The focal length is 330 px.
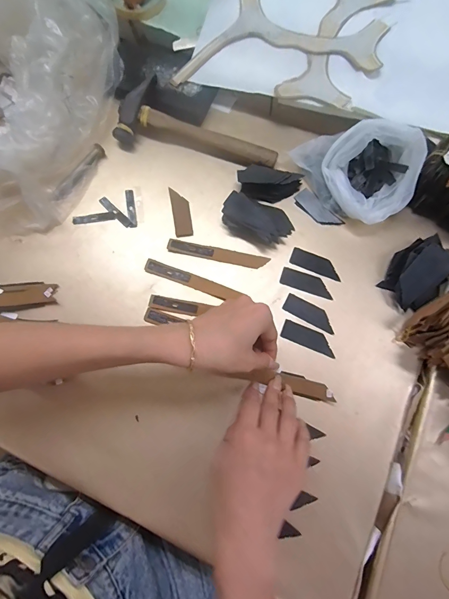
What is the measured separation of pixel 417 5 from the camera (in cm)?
43.2

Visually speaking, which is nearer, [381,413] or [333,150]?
[381,413]

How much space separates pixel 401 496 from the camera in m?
0.347

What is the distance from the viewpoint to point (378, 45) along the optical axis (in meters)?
0.438

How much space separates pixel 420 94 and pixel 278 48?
193 millimetres

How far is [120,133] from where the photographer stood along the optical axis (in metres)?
0.439

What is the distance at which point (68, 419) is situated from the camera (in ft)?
1.207

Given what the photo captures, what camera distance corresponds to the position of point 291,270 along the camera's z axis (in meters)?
0.414

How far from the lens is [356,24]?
448 millimetres

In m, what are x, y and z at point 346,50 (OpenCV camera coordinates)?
(0.162, -0.330, 0.440)

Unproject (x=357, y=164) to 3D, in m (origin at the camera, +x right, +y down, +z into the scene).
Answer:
(0.176, -0.178, 0.440)

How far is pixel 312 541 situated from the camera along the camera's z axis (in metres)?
0.337

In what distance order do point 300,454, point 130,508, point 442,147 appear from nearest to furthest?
point 300,454
point 130,508
point 442,147

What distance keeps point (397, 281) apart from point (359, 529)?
0.885 ft

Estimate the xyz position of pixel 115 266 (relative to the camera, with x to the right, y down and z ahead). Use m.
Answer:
(-0.134, -0.040, 0.410)

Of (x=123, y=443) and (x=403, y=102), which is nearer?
(x=123, y=443)

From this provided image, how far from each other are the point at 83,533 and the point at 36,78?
1.690 ft

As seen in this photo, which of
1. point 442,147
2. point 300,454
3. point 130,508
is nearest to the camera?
point 300,454

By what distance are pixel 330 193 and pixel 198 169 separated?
0.175 m

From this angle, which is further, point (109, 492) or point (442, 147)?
point (442, 147)

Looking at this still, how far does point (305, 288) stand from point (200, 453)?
0.222 meters

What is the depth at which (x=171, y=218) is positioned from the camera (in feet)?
1.404

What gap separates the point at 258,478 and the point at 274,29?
547 mm
